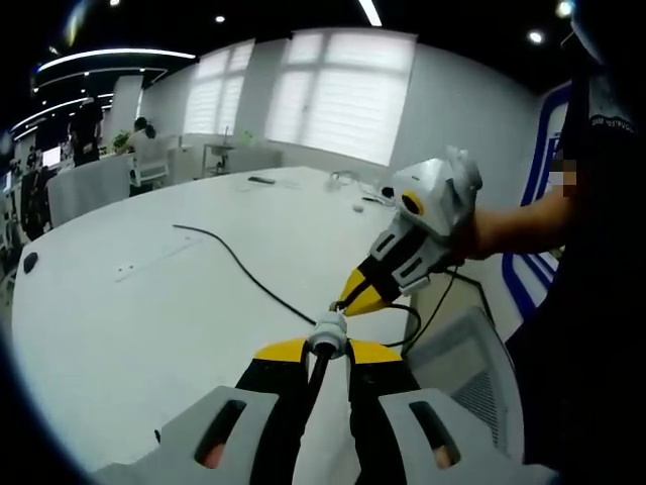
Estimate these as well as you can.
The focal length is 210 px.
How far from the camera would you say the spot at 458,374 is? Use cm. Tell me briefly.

It's roughly 22.7cm from the lens.

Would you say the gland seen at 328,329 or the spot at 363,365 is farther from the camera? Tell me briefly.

I'd go with the gland seen at 328,329.

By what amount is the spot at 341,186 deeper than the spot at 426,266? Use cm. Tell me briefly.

138.3cm more distance.

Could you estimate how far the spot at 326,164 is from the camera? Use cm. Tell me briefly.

Roughly 253.3cm.

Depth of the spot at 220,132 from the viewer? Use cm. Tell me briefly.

It's 308.9cm away.

